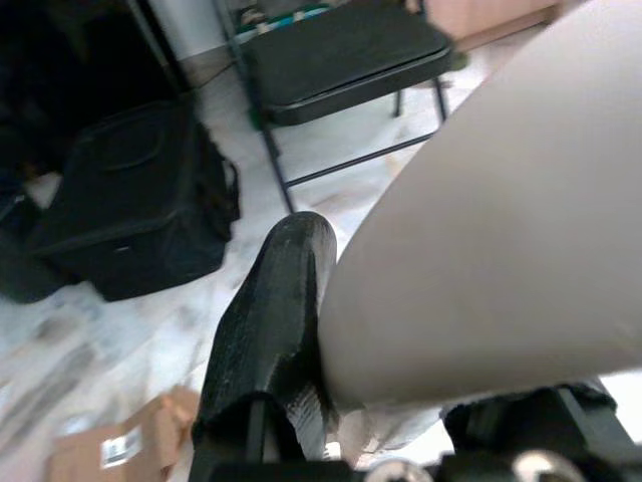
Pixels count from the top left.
Operator: Guess how far point 521,324 is from the lens. Answer in inches. Answer in JSON.
Robot: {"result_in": 2.0}
Operator: How far away does point 266,109 sit from the point where this was shot in inches? Answer in JSON.
Robot: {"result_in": 27.9}
Operator: How much distance separates the camera from point 296,22 in inches? Answer in JSON.
Robot: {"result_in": 34.5}
Operator: Where along the depth axis is point 385,278, counting from the camera in inches? Answer in JSON.
Robot: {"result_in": 2.5}
Operator: Tell me the distance between point 167,168 and point 521,324. Answer in inches. Answer in JSON.
Robot: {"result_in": 36.4}
Operator: How far back from the lens is point 124,337 in inches? Answer in JSON.
Robot: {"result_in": 35.4}
Operator: How far is point 12,217 from where the picture was taken in inches? Answer in JSON.
Robot: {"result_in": 34.9}
